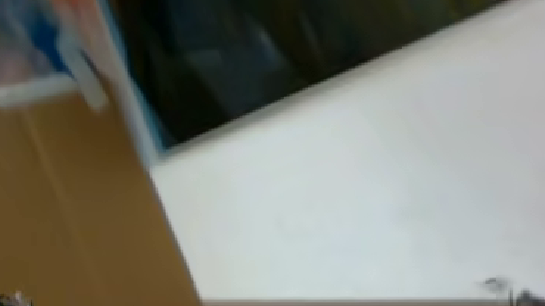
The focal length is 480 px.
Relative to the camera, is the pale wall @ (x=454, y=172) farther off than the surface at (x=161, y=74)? No.
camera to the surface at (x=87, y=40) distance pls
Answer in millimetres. 1142 millimetres.
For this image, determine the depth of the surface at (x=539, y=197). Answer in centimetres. 59.4 centimetres.
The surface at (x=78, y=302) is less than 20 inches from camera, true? No.
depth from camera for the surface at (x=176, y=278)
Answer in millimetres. 1146 millimetres.
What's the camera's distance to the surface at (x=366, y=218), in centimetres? 77.5 centimetres.
